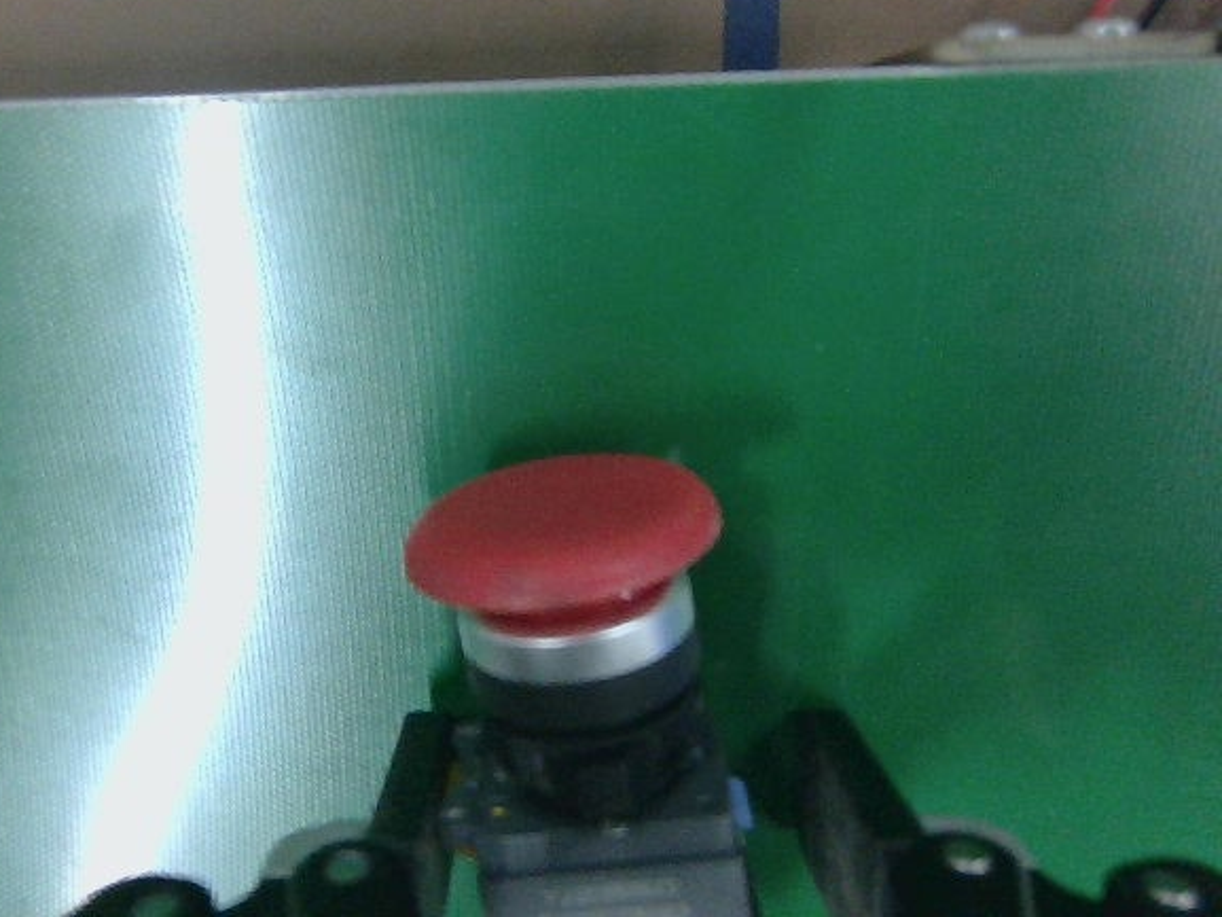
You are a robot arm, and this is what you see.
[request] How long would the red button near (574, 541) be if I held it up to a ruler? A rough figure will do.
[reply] ~0.04 metres
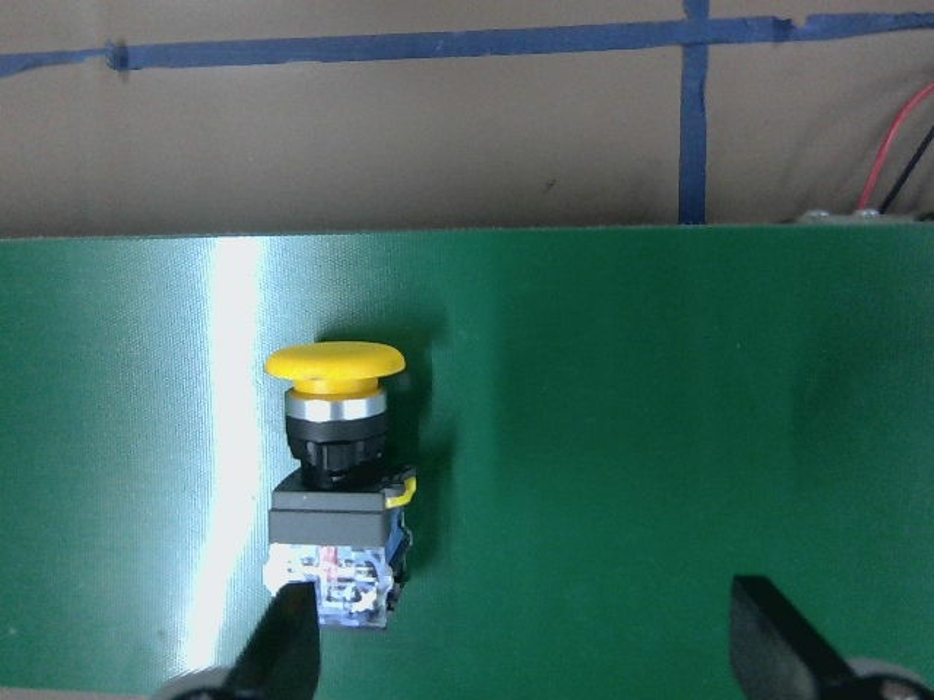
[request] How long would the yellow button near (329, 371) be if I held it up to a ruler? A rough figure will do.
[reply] ~0.04 metres
